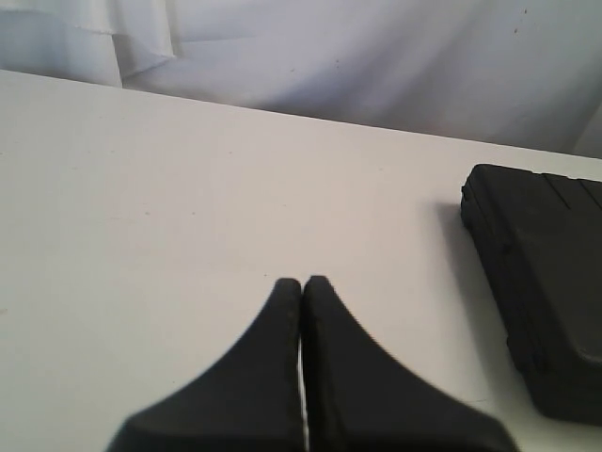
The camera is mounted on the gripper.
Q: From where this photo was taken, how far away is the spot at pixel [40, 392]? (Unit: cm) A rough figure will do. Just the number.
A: 28
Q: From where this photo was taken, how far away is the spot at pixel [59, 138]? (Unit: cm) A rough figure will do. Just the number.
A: 54
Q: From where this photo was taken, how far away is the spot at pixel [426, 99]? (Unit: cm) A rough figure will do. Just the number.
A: 79
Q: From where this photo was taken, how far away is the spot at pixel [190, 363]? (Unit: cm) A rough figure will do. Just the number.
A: 31
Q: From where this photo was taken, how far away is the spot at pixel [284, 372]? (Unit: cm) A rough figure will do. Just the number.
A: 7
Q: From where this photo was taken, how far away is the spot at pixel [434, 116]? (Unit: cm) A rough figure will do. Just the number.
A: 80
